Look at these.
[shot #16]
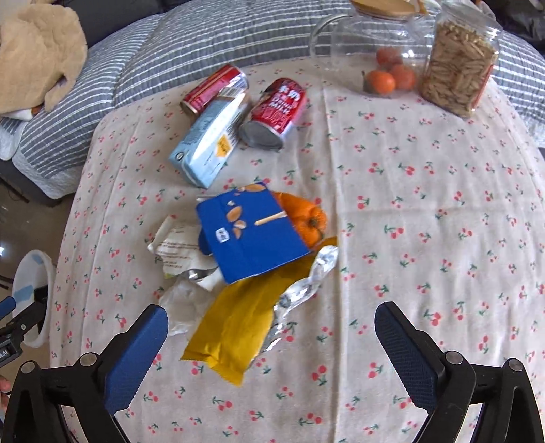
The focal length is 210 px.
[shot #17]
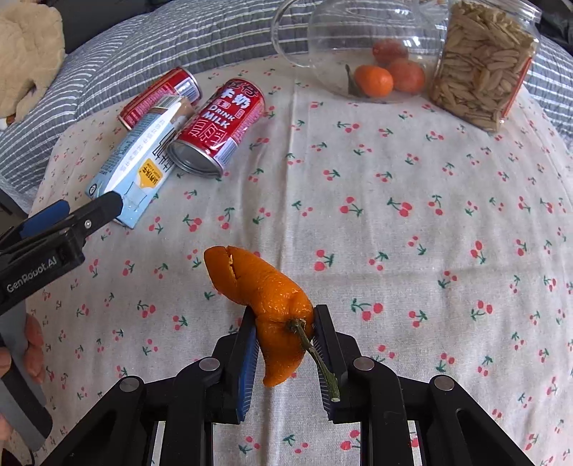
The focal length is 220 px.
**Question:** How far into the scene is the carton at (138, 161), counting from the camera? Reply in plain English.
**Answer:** 176 millimetres from the camera.

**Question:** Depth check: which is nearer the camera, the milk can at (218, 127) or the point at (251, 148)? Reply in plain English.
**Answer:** The milk can at (218, 127) is closer.

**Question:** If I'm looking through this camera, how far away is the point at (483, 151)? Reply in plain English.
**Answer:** Depth: 180 millimetres.

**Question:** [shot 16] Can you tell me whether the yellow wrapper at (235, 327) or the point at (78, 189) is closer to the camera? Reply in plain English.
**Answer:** That's the yellow wrapper at (235, 327).

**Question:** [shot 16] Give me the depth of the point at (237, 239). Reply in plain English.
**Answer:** That's 192 millimetres.

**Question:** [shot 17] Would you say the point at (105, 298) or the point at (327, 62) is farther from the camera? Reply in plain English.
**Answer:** Probably the point at (327, 62).

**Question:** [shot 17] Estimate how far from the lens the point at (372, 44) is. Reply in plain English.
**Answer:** It's 172 millimetres away.

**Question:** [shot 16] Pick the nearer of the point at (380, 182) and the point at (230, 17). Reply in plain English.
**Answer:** Closer: the point at (380, 182)

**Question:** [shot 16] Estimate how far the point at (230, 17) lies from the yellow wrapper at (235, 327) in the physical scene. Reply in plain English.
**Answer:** Close to 509 millimetres.

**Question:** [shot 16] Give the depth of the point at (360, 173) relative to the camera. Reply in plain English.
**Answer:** 234 millimetres.

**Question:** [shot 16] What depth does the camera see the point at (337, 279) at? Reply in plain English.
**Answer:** The camera is 199 millimetres from the point at (337, 279).

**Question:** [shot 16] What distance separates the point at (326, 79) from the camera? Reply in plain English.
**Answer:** About 296 millimetres.

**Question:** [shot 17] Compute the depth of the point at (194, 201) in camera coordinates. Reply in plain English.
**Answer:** I'd say 199 millimetres.

